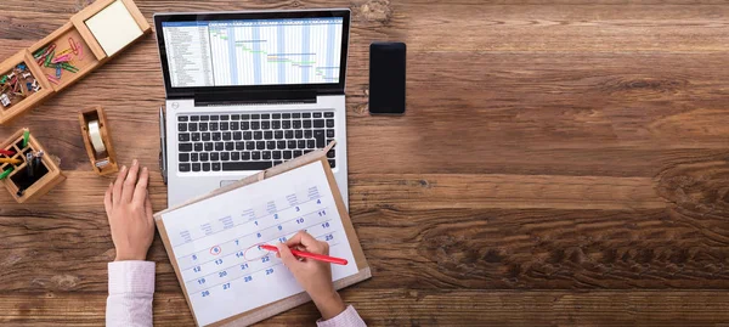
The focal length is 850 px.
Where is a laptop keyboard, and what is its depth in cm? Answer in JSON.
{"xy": [250, 140], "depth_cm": 154.6}
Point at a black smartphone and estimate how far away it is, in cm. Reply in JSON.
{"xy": [386, 78], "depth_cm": 157.0}
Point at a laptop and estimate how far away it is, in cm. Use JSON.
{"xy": [252, 92], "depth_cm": 154.1}
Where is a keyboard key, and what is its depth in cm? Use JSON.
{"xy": [246, 165], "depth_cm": 154.2}
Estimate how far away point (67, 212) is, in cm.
154.8
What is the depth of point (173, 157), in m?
1.534
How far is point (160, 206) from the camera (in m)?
1.551
